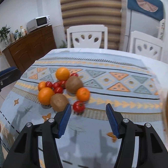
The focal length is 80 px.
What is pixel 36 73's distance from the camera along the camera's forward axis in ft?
1.26

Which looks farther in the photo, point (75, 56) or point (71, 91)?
point (75, 56)

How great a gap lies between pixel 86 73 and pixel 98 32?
0.48 m

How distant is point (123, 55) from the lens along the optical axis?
445 mm

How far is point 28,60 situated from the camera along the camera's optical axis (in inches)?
42.54

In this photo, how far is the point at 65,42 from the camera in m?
1.80

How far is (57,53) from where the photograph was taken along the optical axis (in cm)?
53.7

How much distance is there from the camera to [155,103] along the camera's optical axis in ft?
0.64

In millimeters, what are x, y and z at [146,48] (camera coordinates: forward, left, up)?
(471, -522, 309)

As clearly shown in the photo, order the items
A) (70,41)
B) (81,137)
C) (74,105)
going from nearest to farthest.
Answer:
(81,137) < (74,105) < (70,41)

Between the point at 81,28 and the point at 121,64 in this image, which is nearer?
the point at 121,64

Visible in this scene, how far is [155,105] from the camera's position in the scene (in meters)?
0.19

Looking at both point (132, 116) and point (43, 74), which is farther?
point (43, 74)

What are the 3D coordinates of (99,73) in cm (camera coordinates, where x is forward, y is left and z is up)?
(32.2, -6.4, 4.2)

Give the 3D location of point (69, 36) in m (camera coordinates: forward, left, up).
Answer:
(0.647, 0.142, 0.440)

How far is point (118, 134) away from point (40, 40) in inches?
66.60

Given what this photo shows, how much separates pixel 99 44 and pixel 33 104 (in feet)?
2.16

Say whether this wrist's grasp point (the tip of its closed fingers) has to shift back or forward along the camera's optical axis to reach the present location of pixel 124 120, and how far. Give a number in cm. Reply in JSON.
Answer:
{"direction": "back", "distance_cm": 5.8}

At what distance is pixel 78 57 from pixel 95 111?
33.0 cm

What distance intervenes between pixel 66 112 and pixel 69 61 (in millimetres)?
352

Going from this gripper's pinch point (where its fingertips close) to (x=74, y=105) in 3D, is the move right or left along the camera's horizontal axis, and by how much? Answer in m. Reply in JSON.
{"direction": "left", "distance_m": 0.033}

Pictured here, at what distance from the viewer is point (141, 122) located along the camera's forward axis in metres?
0.17

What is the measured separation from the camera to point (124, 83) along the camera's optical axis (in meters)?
0.27

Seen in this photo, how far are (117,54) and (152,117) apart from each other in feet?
1.36

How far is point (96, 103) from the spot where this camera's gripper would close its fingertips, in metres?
0.12

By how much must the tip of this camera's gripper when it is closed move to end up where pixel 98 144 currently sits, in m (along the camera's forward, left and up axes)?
(0.025, -0.026, -0.110)

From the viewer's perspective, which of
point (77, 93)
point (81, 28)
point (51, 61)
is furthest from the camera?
point (81, 28)
